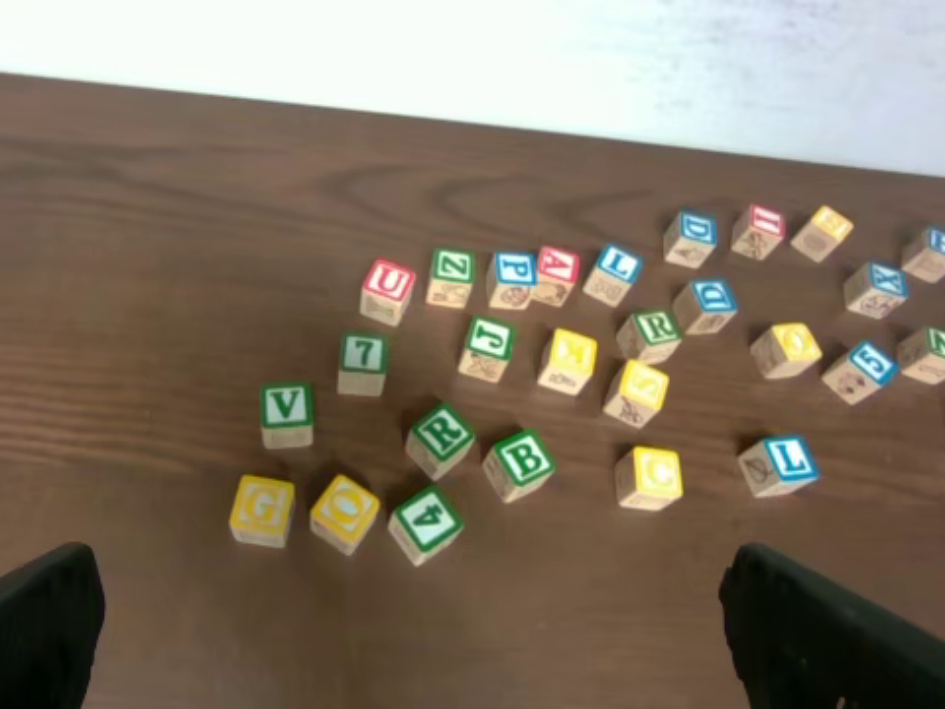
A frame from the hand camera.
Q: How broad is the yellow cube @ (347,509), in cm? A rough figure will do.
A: 3 centimetres
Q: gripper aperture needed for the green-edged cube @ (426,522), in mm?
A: 37 millimetres
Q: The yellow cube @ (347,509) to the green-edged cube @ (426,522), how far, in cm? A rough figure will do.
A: 5 centimetres
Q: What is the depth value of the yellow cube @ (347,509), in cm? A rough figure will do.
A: 36 centimetres
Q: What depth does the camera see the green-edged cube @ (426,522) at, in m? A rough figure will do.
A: 0.36 metres
